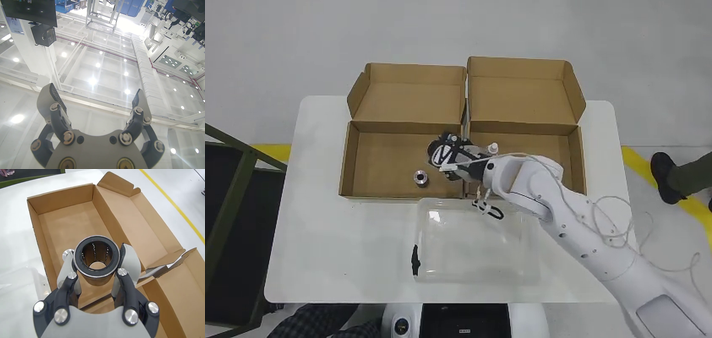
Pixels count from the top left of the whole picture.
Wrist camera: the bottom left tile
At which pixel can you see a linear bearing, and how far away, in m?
(98, 274), 0.099 m

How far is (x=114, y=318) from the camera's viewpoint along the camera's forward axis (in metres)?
0.058

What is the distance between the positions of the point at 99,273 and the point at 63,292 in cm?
3.9

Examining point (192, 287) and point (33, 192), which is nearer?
point (192, 287)

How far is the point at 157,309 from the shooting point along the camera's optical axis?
67mm

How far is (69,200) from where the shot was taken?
0.309 metres

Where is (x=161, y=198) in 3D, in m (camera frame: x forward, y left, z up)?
(1.426, -0.936, 0.870)

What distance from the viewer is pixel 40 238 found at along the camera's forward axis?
0.242m

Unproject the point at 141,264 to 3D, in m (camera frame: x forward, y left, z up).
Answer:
(0.232, -0.094, -0.028)

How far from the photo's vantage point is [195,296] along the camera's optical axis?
0.270 metres

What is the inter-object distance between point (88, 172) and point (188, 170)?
326.6 centimetres

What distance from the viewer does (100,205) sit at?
31.2 centimetres

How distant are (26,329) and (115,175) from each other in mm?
507

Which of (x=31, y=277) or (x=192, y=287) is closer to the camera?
(x=31, y=277)

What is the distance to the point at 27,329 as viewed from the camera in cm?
20.8

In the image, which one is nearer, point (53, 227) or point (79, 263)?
point (79, 263)

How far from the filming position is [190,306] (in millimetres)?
239

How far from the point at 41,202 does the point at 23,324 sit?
33.3cm
